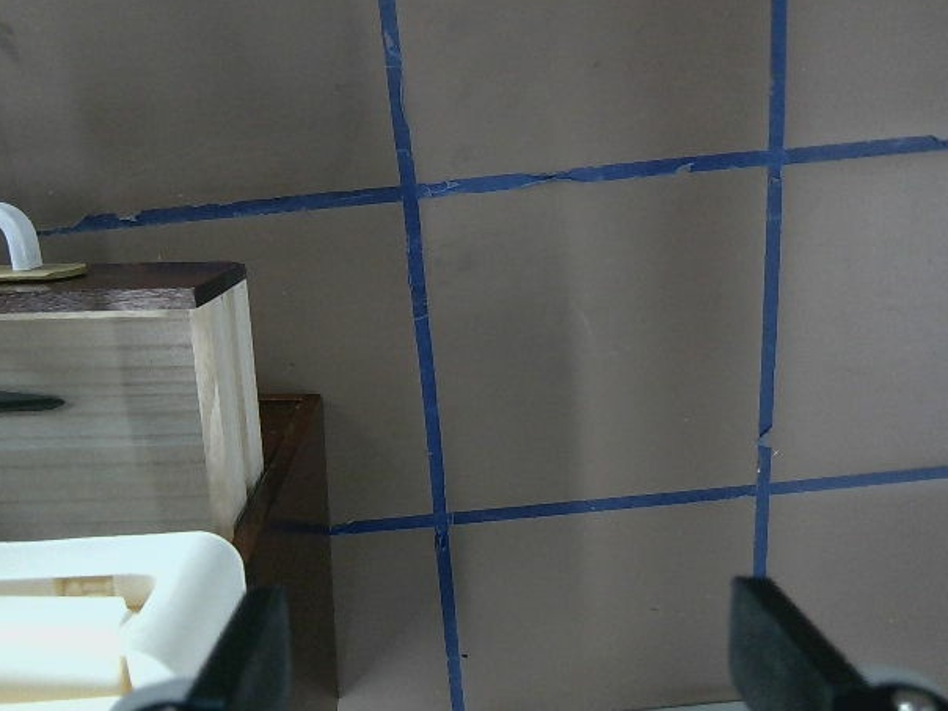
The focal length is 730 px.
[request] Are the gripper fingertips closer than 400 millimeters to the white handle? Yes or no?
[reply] Yes
